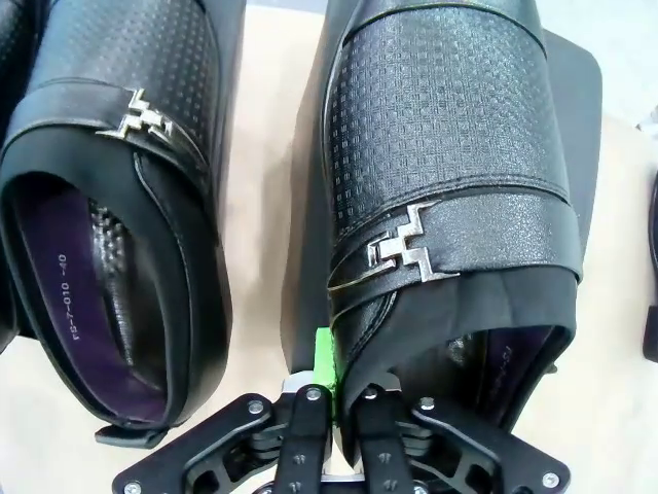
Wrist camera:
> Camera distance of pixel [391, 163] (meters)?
0.096
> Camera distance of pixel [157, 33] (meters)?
0.123
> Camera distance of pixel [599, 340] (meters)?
0.336
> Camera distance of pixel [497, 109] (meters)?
0.090
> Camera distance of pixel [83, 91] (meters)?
0.099
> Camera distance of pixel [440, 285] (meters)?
0.085
